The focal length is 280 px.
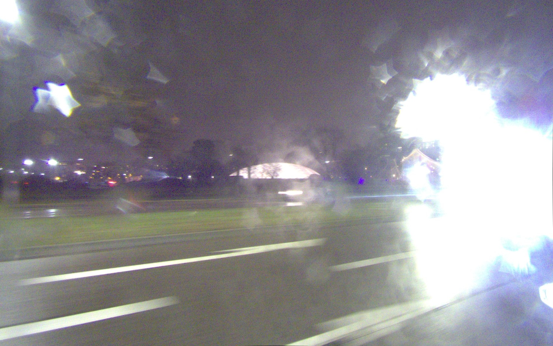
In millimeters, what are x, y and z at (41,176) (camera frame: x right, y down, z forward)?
(-35721, 239, 42709)

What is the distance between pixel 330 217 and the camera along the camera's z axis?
29.6 feet

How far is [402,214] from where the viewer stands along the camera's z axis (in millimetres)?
10235

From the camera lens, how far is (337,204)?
1263 centimetres

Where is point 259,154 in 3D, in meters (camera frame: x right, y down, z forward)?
(-1.66, -1.72, 24.13)

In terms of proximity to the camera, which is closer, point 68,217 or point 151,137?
point 68,217

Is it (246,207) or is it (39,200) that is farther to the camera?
(39,200)

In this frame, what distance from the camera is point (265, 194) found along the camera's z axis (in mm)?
27755

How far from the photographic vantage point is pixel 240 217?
27.4 ft

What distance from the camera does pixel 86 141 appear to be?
64.9ft

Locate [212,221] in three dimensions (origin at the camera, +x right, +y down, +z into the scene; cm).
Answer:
(-182, 123, 776)

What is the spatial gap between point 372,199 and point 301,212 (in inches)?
212

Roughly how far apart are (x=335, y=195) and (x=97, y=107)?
61.5 feet

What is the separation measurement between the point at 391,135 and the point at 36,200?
113ft

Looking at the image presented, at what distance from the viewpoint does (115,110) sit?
21.0 metres

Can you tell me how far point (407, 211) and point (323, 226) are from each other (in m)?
4.36

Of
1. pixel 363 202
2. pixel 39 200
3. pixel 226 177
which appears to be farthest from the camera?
pixel 226 177

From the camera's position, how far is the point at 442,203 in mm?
13876

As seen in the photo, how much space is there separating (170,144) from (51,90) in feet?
24.6

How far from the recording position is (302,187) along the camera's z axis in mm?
22508

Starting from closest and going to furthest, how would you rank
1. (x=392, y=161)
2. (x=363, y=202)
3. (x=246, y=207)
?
(x=246, y=207) < (x=363, y=202) < (x=392, y=161)

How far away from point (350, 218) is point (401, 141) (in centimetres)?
2849

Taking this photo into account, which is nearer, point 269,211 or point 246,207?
point 269,211
